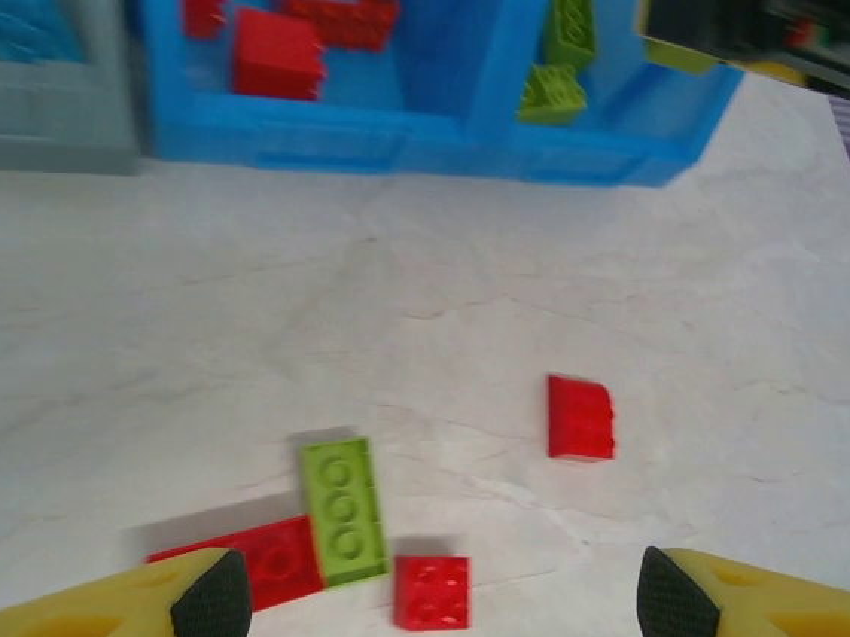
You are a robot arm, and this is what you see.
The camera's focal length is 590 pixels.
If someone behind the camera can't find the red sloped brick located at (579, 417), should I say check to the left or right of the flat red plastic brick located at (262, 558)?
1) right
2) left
1)

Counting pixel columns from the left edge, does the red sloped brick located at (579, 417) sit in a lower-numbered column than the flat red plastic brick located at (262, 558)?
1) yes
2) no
2)

